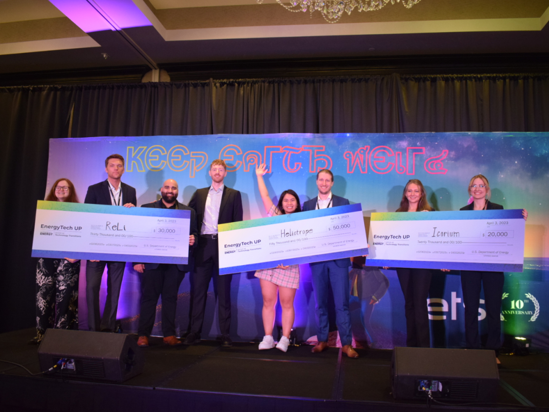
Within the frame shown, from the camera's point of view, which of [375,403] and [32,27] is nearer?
[375,403]

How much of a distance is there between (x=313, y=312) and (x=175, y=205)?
5.97ft

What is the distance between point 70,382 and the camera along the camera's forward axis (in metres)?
2.62

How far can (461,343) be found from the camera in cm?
394

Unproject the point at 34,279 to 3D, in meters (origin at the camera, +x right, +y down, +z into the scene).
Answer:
(-3.04, 0.93, 4.98)

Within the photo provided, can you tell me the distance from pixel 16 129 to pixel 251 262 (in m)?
3.99

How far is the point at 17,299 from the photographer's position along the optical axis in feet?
16.3

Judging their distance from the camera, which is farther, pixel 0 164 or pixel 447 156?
pixel 0 164

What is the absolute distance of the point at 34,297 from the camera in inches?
195

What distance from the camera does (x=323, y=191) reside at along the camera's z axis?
12.5 feet

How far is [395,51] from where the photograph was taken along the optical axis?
468 cm

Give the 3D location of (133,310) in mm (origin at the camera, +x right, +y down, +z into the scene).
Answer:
(-1582, 1171, 4416)

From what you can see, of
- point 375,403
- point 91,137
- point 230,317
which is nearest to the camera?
point 375,403

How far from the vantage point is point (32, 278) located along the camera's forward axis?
16.4 ft

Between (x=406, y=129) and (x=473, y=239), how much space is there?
164 centimetres

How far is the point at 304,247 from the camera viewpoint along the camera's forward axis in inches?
141

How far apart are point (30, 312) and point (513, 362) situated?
5.40 m

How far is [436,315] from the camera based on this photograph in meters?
4.03

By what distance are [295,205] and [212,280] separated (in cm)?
132

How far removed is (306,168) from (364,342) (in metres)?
1.93

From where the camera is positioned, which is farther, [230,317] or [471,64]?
[471,64]

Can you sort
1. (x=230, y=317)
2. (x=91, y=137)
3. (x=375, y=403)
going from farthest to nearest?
(x=91, y=137) > (x=230, y=317) > (x=375, y=403)

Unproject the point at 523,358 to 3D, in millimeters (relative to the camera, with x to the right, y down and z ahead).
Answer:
(2315, 1418, 3642)
